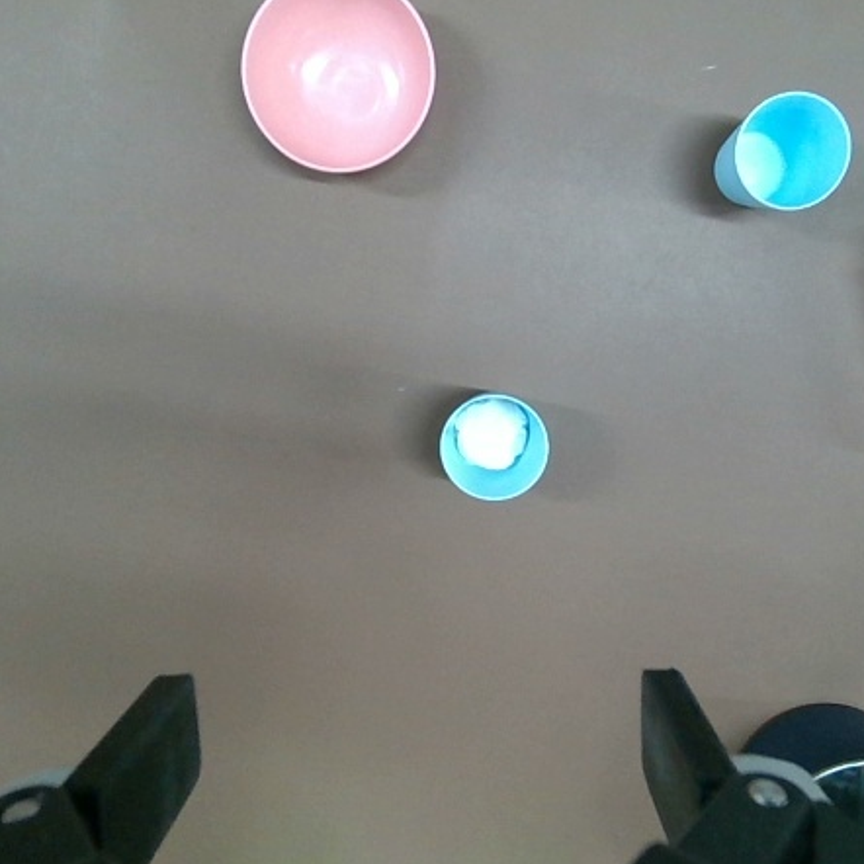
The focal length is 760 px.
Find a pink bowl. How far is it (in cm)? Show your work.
Pixel: (337, 67)
Edge pixels: (241, 71), (436, 71)
Size in the image = 436 - 241 = 195 px
Actual size ≈ 13.6 cm
Depth = focal length · actual size / size in the image = 760 · 13.6 / 195 = 53.0 cm
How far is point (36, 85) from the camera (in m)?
0.57
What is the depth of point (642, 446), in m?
0.61
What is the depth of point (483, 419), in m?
0.59
